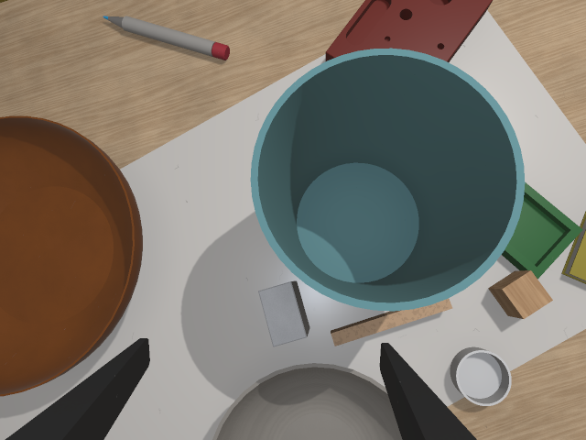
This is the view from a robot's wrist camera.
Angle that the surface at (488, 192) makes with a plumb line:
1°
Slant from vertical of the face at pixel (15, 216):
90°
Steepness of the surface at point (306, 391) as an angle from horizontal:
36°
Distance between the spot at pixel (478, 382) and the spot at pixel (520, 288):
9 cm
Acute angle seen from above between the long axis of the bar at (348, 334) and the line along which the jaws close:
19°
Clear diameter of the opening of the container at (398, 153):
13 cm
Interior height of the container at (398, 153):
17 cm
